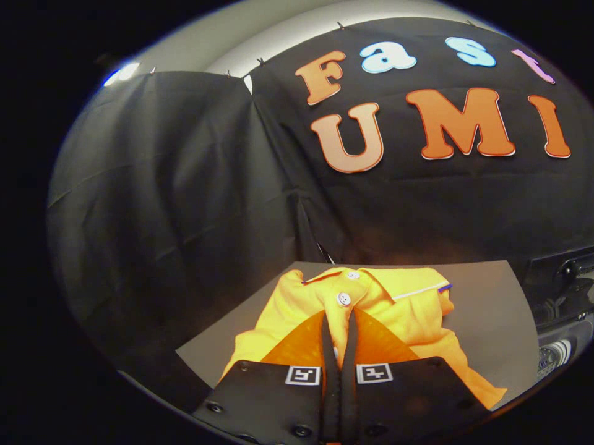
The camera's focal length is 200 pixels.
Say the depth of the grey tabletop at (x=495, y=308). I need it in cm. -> 13.3 centimetres
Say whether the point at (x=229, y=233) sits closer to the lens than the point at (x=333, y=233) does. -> yes
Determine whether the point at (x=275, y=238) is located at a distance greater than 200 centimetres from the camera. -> no
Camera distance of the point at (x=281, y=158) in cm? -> 95.0 centimetres
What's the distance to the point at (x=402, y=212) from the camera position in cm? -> 76.0 centimetres
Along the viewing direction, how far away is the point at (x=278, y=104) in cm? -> 88.4 centimetres
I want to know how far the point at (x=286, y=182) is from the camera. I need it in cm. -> 97.2 centimetres
